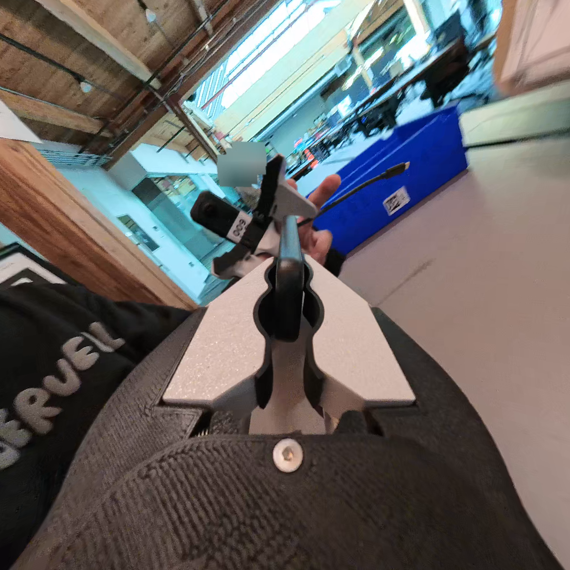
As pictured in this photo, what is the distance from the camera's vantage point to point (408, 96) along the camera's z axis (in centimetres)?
412.7

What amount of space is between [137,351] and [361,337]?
0.450m

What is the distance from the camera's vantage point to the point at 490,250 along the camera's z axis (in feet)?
0.853

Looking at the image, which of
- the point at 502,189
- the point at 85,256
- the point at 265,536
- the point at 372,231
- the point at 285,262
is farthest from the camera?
the point at 85,256

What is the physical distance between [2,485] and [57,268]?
723mm

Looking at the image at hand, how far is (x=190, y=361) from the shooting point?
0.074m

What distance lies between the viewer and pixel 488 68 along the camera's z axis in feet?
12.925

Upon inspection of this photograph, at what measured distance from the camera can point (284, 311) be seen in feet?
0.351

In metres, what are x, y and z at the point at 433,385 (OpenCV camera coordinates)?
(0.040, 0.027, 0.067)

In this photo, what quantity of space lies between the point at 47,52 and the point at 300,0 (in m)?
4.412

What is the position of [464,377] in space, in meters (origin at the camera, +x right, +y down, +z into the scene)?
(0.134, 0.069, 0.187)

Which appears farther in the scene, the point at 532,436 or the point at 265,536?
the point at 532,436

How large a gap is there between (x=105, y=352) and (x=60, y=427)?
0.105m

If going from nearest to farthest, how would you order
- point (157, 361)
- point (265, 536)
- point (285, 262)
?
1. point (265, 536)
2. point (157, 361)
3. point (285, 262)

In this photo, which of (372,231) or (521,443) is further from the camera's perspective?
(372,231)

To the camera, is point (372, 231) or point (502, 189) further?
point (372, 231)

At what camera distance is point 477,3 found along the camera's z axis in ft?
11.563

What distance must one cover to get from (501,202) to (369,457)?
15.02 inches

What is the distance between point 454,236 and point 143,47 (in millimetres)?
5388

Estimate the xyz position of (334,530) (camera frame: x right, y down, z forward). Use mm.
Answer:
(8, 40, 41)

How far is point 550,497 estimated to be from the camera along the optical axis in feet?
0.404

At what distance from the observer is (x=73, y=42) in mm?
2960

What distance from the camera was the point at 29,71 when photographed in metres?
2.907
